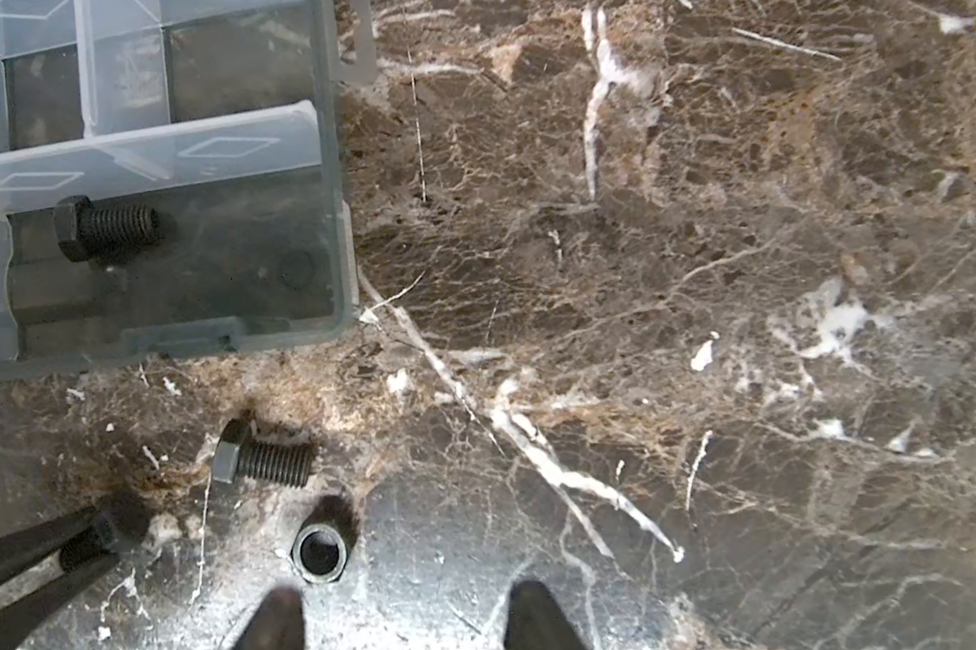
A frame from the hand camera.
(1) To nest the stored black bolt at pixel (108,228) onto the black nut at pixel (319,550), which horizontal direction must the stored black bolt at pixel (108,228) move as the camera sees it: left or right?
Solution: right
(2) If the robot grabbed the stored black bolt at pixel (108,228) when it meant to grab the loose black bolt at pixel (265,463), did it err to the left or right?
Solution: left
(3) Compared with panning left, does panning the camera right carry more or less chance of the black nut at pixel (319,550) blocking the middle of the view?
Solution: less
(4) For the smoky-grey organiser box at pixel (329,196) to come early in a sideways sweep across the picture, which side should the sweep start on, left or right?
Solution: left
(5) Sweeping right in the camera image, does the gripper travel away from or toward the loose black bolt at pixel (265,463)?
Solution: away from
